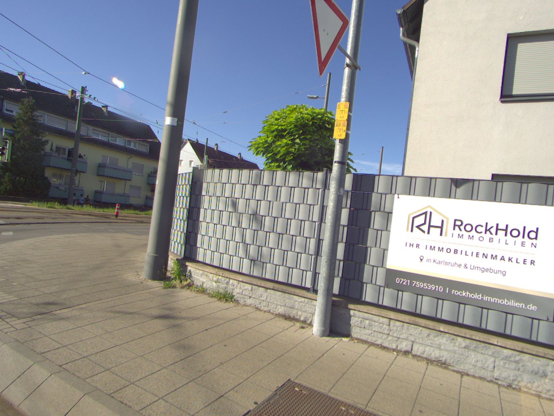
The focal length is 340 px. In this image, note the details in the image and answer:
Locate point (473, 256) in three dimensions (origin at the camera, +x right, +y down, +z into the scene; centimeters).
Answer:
(197, 47, 339)

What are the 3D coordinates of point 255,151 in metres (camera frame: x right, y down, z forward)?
(-0.45, -1.12, 7.08)

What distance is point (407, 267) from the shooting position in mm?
3689

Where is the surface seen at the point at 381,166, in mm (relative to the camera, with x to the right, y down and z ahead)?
(11492, -4372, 37733)

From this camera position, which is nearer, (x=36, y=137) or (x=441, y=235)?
(x=441, y=235)

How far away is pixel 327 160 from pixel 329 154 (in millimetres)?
241

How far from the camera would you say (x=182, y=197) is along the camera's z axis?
612 cm

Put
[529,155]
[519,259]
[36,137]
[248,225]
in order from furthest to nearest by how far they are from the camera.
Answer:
[36,137] → [529,155] → [248,225] → [519,259]

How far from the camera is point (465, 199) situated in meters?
3.46

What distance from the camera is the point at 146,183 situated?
1774 inches

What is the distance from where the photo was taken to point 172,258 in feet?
19.4

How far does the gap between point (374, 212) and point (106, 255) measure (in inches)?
223

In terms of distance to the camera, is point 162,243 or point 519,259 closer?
point 519,259

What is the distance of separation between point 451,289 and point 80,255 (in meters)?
6.67

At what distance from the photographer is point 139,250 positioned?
827 cm

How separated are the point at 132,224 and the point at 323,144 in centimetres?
1456

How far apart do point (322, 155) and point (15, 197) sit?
31198 millimetres

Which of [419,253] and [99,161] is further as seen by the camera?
[99,161]

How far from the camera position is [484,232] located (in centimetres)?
334

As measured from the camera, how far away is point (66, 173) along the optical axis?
35749 millimetres

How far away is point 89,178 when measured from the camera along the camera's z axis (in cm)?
3801

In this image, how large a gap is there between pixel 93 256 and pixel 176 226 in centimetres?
204

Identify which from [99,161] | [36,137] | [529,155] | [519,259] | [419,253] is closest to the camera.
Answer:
[519,259]
